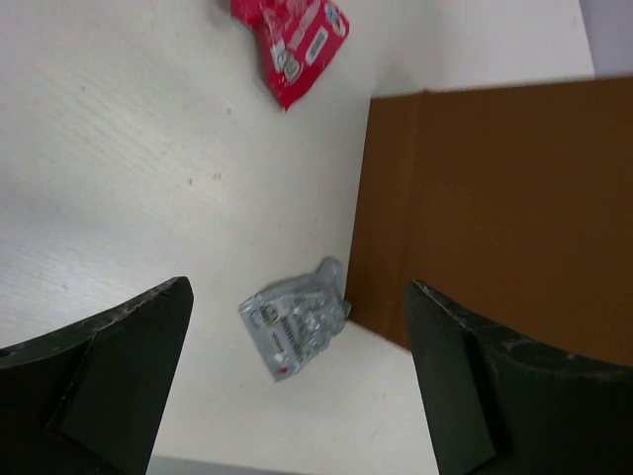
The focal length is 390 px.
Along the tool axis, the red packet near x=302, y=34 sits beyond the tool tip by 205 millimetres.
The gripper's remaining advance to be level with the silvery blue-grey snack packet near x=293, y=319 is 78 millimetres.
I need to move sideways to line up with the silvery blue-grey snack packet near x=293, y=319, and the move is 9 millimetres to the left.
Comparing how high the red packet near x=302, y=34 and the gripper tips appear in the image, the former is higher.
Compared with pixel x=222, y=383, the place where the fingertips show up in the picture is higher.
